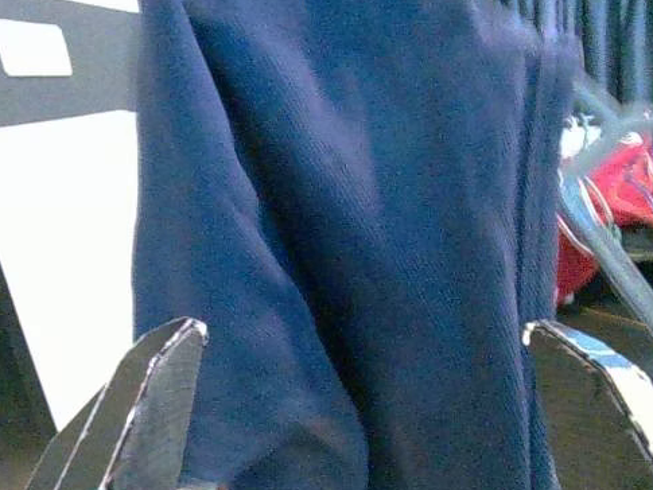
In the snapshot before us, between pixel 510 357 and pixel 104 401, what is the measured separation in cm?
9.2

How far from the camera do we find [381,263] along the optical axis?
0.443 feet

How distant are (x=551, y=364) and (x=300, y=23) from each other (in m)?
0.100

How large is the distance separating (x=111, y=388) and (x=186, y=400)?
0.017 meters

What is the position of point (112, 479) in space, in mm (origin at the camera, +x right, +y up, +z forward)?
(-27, -29, 66)

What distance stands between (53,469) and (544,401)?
81 mm

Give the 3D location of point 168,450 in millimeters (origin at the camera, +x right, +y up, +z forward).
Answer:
(-25, -33, 85)

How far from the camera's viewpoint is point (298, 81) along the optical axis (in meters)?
0.140

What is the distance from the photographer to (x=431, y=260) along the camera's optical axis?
0.135m

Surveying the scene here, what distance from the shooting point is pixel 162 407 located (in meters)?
0.084

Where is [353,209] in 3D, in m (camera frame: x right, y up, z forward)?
(0.007, 0.009, 0.137)

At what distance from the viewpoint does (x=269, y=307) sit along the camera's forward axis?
0.133 meters

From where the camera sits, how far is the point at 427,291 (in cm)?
13.4

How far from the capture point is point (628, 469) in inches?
2.92

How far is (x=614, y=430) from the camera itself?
0.079 meters

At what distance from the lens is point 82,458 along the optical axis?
0.069 metres

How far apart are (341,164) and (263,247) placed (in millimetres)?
29
